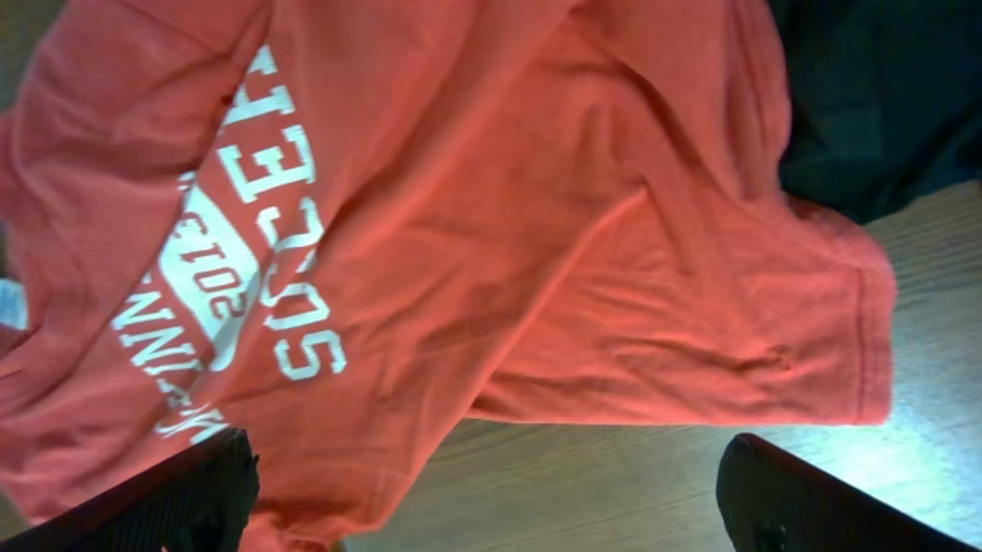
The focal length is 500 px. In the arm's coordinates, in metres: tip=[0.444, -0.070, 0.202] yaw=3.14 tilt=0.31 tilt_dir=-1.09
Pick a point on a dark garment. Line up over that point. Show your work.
Dark garment: at (884, 54)
Where the gripper would land: (539, 279)
Gap right in the picture ≈ 0.165 m
Gap up in the picture ≈ 0.118 m
Picture right, in the arm's axes = (cos(yaw), sin(yaw)) = (cos(3.14), sin(3.14)) = (-1.000, 0.002)
Picture up, in the arm's axes = (-sin(yaw), cos(yaw)) = (-0.002, -1.000)
Move = gap right × picture right + gap up × picture up = 0.165 × (-1.000, 0.002) + 0.118 × (-0.002, -1.000) = (-0.165, -0.118) m
Target = tip + move = (0.444, -0.070) + (-0.165, -0.118) = (0.279, -0.188) m
Length of the move = √((-0.165)² + (-0.118)²) = 0.203 m
Lined up to begin with (within 0.02 m)? 0.203 ≥ 0.02, so no
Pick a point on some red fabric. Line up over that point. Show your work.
Red fabric: at (479, 230)
Where the gripper would land: (539, 279)
Gap right in the picture ≈ -0.037 m
Gap up in the picture ≈ 0.028 m
Picture right, in the arm's axes = (cos(yaw), sin(yaw)) = (cos(3.14), sin(3.14)) = (-1.000, 0.002)
Picture up, in the arm's axes = (-sin(yaw), cos(yaw)) = (-0.002, -1.000)
Move = gap right × picture right + gap up × picture up = -0.037 × (-1.000, 0.002) + 0.028 × (-0.002, -1.000) = (0.037, -0.028) m
Target = tip + move = (0.444, -0.070) + (0.037, -0.028) = (0.481, -0.098) m
Length of the move = √(0.037² + (-0.028)²) = 0.046 m
Lined up to begin with (within 0.02 m)? 0.046 ≥ 0.02, so no
